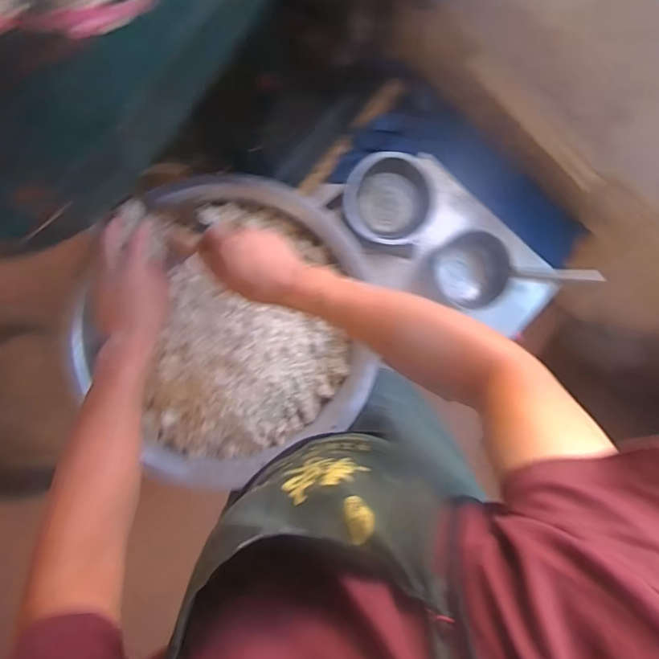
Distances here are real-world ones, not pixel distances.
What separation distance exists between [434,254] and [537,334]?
0.82m

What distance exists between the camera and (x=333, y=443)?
542 millimetres

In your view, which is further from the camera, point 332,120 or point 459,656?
point 332,120

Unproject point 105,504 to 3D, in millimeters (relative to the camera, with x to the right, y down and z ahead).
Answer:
(-214, 167, 444)

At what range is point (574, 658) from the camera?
0.20 metres

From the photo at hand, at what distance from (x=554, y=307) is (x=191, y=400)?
1.30 meters

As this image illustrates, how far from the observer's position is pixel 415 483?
0.42 metres

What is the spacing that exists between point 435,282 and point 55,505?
76.7 cm

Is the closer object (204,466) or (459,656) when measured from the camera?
(459,656)

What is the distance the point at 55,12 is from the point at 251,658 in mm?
453

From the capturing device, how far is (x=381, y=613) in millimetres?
261

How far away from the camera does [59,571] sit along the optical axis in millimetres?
400

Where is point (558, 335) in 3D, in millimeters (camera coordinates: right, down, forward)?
(770, 20, 1566)

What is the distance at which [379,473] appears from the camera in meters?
0.43

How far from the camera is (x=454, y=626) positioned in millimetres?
239

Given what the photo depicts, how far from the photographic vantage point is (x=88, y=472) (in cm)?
44.1

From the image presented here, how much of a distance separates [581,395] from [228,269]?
1.43 meters

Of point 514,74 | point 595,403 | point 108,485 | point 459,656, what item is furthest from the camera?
point 595,403

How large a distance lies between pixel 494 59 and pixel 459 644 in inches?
38.50

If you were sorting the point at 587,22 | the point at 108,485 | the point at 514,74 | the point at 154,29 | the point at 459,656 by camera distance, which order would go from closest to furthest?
1. the point at 459,656
2. the point at 154,29
3. the point at 108,485
4. the point at 587,22
5. the point at 514,74

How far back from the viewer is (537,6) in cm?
79.9

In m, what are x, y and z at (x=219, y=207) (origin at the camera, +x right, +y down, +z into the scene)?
(-0.164, -0.182, 0.694)
